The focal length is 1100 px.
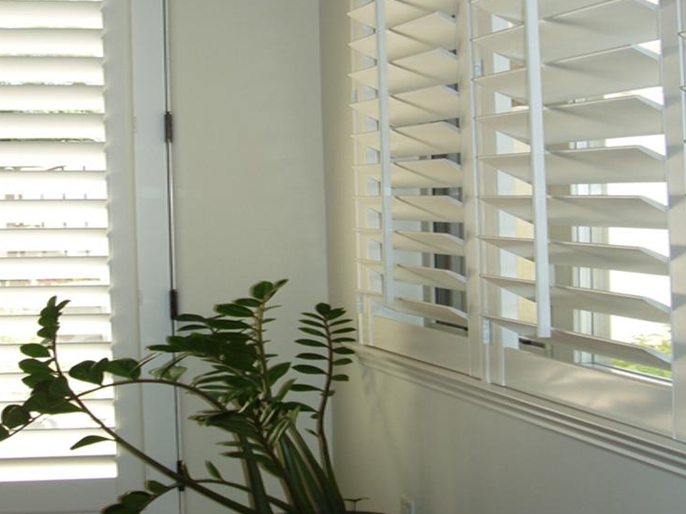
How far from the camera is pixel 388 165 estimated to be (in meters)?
2.90

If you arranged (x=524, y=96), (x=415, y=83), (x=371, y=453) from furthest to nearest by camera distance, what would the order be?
(x=371, y=453) → (x=415, y=83) → (x=524, y=96)

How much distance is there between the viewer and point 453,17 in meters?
2.66

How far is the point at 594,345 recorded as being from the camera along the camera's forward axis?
2.14 meters

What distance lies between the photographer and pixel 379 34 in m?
2.83

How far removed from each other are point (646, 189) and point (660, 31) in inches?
16.5

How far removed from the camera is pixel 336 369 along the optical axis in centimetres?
354

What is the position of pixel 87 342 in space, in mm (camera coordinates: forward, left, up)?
(3445, 803, -271)

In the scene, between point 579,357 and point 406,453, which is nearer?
point 579,357

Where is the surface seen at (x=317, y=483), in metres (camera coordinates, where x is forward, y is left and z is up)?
(3.00, 0.07, -0.60)

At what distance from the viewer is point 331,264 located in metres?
3.65

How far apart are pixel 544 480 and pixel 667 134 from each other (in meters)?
0.86

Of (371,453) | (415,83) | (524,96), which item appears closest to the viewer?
(524,96)

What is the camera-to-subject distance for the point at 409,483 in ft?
10.2

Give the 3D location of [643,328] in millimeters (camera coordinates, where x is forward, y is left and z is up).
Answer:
(2267, -598, -141)

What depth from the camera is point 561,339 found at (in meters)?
2.23

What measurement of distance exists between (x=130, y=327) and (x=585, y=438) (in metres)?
1.72

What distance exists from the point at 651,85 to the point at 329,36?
1797 millimetres

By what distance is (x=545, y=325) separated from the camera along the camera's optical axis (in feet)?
6.81

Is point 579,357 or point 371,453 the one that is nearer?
point 579,357

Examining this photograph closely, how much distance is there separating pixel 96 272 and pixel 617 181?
1.92m

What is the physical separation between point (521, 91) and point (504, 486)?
35.4 inches

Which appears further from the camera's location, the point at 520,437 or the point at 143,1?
the point at 143,1
